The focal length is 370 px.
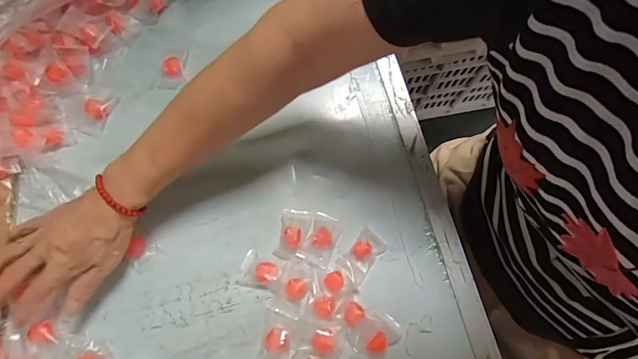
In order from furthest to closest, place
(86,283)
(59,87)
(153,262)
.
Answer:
1. (59,87)
2. (153,262)
3. (86,283)

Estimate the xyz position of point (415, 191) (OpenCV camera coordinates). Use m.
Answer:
(0.106, 0.013, 0.411)

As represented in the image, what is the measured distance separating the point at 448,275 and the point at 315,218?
0.499 ft

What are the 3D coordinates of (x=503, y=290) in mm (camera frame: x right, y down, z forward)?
(242, 146, 488)

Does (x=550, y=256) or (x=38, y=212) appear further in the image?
(x=38, y=212)

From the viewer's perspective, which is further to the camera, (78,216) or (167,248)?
(167,248)

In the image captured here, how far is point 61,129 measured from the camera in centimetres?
41.6

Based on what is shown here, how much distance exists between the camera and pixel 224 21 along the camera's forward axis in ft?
1.558

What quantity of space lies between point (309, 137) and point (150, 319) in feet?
0.832

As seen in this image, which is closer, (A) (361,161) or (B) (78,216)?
(B) (78,216)

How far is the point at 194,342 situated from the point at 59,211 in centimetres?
18.5

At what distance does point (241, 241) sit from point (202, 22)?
0.926ft

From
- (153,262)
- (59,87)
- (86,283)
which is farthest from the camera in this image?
(59,87)

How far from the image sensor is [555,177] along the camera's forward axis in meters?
0.272

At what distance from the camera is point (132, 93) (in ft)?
1.446

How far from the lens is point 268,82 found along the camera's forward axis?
11.47 inches

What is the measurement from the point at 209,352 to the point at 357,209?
20.8 centimetres

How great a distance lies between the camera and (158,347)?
369 mm

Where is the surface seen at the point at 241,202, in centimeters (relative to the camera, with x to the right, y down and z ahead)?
(-8.6, 2.5, 40.8)

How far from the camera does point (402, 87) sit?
440 mm

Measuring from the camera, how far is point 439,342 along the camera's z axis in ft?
1.227

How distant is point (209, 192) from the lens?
408mm

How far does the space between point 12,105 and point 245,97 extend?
30.2 cm
